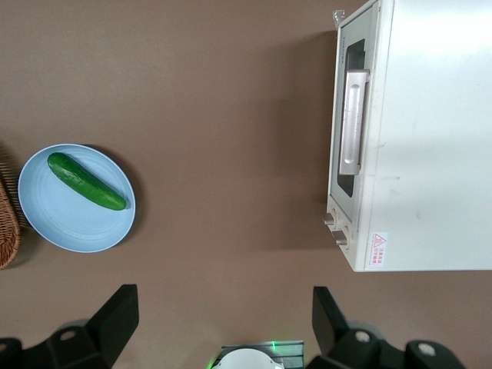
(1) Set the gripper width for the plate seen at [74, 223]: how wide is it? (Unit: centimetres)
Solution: Just about 22.5 cm.
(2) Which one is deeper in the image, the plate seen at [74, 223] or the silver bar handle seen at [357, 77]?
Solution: The plate, I'd say.
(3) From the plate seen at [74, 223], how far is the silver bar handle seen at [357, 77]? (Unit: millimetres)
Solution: Close to 588 mm.
